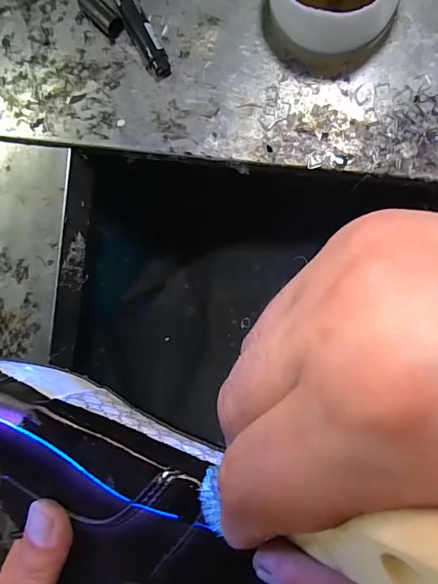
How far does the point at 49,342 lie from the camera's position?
366mm

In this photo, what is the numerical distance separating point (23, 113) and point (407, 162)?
0.316m

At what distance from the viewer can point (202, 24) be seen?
32.1 centimetres

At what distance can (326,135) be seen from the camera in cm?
30.8

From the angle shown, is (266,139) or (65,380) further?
(266,139)

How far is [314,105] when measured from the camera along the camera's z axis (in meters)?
0.309

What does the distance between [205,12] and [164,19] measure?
3.3 cm

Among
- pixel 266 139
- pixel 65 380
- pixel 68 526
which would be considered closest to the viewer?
pixel 68 526

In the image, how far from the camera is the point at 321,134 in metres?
0.308

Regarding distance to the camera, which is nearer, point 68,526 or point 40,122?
point 68,526

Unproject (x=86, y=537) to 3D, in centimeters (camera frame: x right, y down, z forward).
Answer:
(-6.6, 12.3, 20.2)

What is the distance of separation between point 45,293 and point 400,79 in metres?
0.334

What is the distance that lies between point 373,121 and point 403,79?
0.035 m

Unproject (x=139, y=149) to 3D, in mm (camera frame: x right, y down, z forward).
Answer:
(-64, -117, 338)

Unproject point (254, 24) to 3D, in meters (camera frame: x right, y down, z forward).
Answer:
(0.028, -0.205, 0.314)

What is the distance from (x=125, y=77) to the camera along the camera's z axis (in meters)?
0.336

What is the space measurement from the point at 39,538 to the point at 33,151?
300 mm

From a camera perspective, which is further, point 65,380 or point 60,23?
point 60,23

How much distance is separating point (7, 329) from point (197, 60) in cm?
28.1

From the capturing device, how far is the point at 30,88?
0.353m

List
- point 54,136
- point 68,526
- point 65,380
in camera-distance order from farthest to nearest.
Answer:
point 54,136 → point 65,380 → point 68,526

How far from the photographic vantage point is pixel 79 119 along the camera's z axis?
344 mm

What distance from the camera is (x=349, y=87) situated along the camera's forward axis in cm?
30.4
